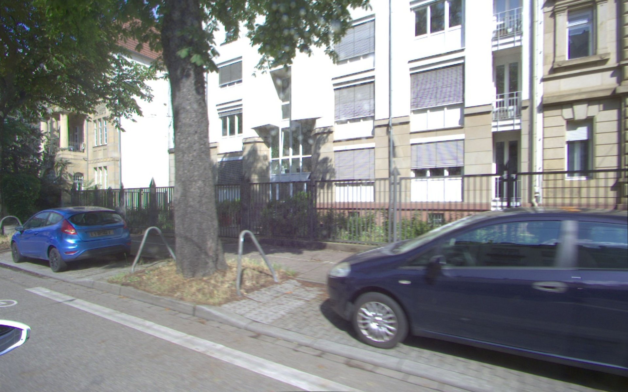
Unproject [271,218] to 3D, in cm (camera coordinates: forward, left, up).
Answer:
(1100, 147, -55)

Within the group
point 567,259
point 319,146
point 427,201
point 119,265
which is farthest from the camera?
point 319,146

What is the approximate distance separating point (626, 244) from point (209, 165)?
597 cm

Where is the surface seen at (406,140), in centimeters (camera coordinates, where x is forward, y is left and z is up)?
(1400, -399, 256)

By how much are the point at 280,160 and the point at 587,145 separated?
14017 millimetres

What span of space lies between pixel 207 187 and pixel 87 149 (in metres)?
30.2

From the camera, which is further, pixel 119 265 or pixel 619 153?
pixel 619 153

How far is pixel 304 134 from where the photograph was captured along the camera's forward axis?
19.4m

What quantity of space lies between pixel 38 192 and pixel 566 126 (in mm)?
29864

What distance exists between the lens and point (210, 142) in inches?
239

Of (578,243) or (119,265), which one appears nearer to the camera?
(578,243)

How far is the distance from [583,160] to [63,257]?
16225mm

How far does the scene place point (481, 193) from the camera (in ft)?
40.9

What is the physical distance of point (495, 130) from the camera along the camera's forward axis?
1226cm

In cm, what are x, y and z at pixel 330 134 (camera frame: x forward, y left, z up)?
(1597, -81, 322)

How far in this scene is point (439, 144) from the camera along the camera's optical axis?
13.3m

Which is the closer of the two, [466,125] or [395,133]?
[466,125]

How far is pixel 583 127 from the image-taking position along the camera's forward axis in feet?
36.2

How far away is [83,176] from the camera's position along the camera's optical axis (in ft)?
94.6

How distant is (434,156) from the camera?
13.4m

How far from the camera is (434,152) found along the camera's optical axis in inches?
529

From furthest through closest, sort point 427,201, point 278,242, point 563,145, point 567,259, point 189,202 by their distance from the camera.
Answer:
point 427,201 > point 563,145 > point 278,242 > point 189,202 > point 567,259

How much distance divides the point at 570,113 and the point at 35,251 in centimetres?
1668
